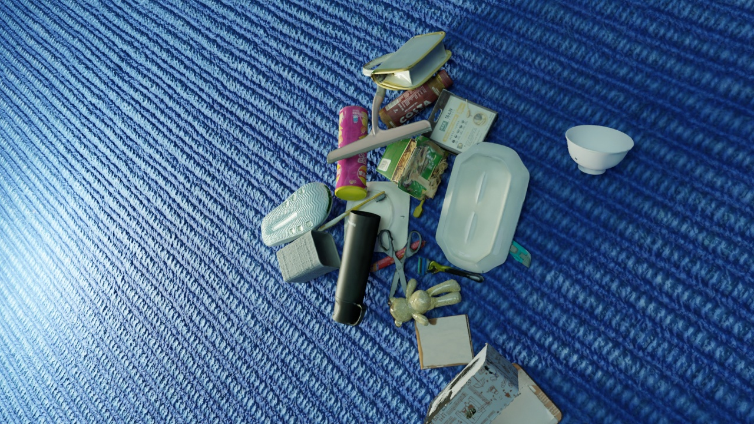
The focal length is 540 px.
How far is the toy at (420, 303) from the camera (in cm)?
111.9
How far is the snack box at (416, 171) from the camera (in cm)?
114.6
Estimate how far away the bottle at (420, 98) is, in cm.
120.5
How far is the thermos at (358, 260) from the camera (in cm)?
116.6
